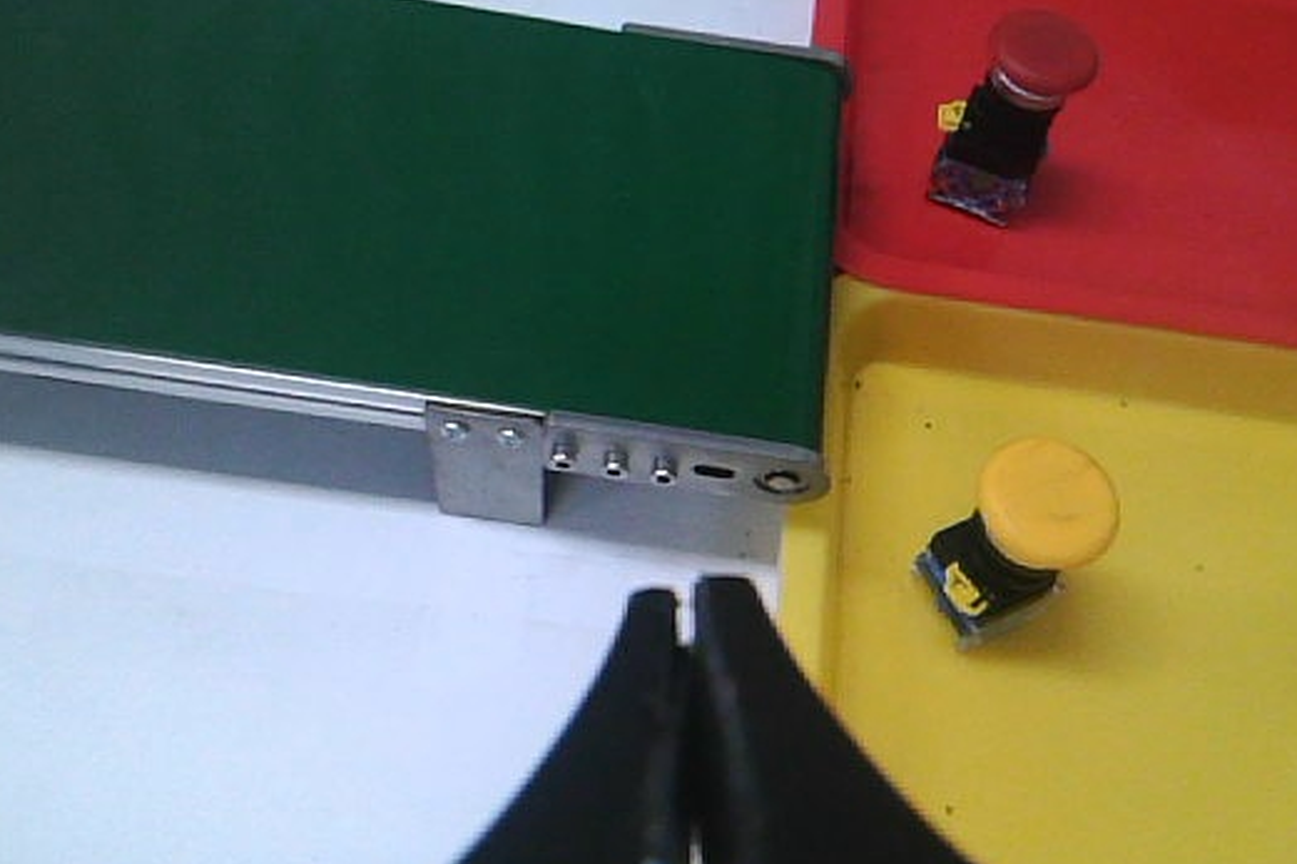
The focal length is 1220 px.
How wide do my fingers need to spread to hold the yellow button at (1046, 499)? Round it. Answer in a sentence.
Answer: I'd say 4cm.
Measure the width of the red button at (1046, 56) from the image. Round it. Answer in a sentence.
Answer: I'd put it at 4cm.
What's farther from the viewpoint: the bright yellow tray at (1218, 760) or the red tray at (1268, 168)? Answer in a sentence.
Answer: The farther one is the red tray.
